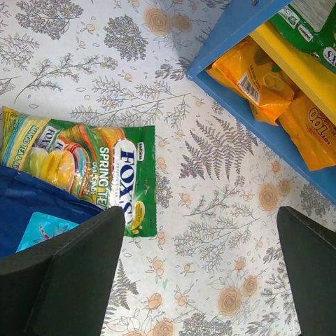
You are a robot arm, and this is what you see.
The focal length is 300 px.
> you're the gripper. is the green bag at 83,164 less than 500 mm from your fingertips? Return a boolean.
True
